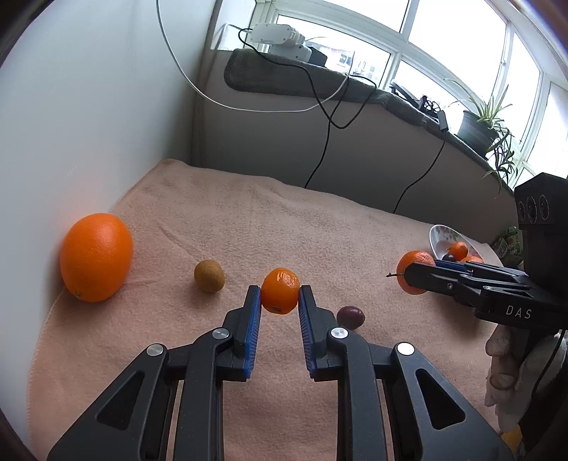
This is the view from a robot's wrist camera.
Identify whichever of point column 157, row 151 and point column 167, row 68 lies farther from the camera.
point column 157, row 151

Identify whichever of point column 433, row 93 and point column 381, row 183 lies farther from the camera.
point column 433, row 93

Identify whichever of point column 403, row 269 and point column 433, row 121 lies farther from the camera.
point column 433, row 121

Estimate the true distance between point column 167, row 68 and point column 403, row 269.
about 35.8 cm

